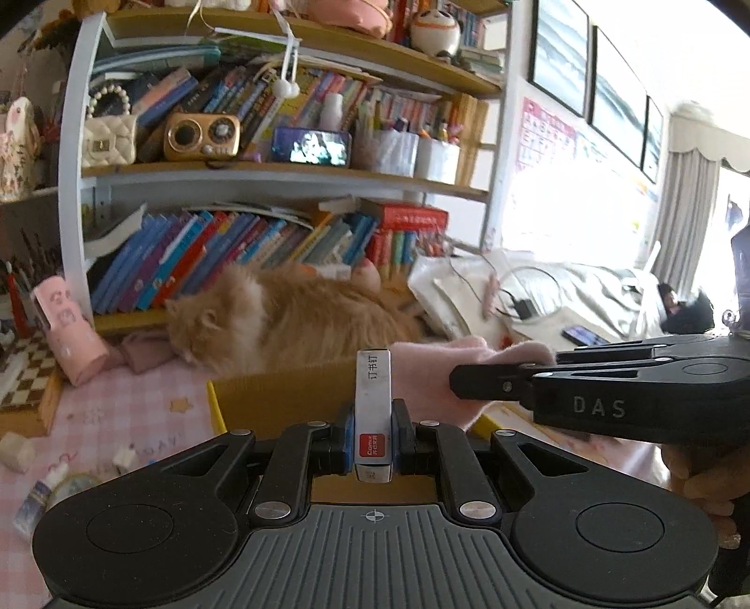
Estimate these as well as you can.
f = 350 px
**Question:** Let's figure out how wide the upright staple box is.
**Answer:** 0.014 m

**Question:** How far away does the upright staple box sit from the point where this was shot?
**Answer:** 0.130 m

